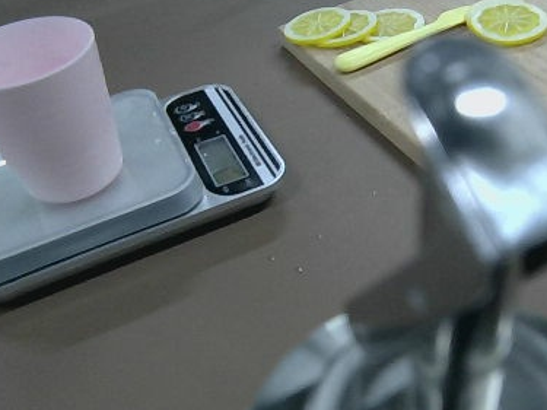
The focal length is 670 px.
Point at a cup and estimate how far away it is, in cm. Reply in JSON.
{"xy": [29, 82], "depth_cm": 32.5}
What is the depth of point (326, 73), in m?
0.520
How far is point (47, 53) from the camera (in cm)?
38.8
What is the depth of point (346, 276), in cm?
37.2
